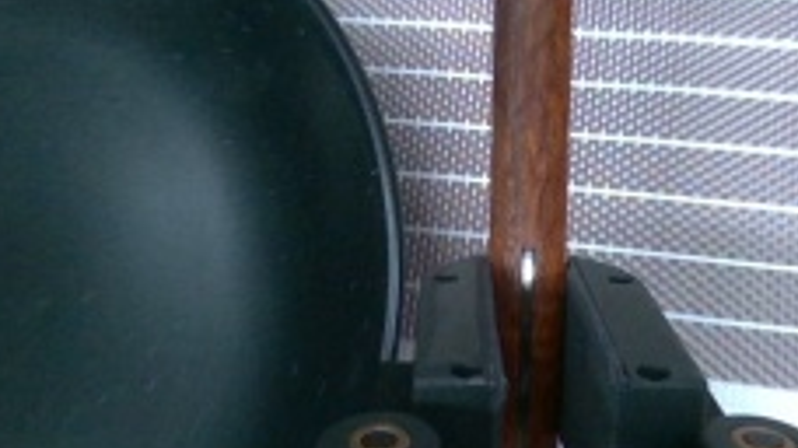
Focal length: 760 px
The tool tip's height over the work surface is 5 cm.
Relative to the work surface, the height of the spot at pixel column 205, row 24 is 2 cm.
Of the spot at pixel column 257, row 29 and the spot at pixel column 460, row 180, the spot at pixel column 460, row 180 is lower.
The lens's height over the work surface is 16 cm.
